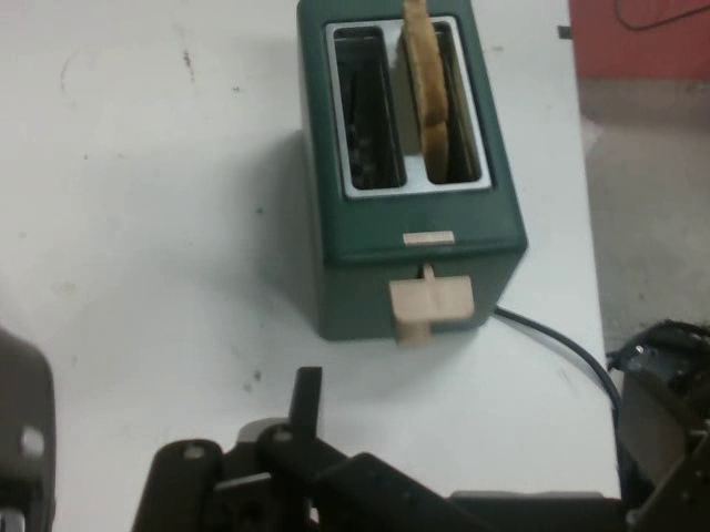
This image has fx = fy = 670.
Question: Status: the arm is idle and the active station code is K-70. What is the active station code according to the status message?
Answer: The active station code is K-70.

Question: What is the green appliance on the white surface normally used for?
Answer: It is normally used for toasting slices of bread.

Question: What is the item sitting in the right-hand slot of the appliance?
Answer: A slice of bread

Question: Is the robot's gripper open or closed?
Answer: The gripper's state cannot be determined with certainty from this view.

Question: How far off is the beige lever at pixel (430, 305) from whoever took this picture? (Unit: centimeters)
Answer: 41.2

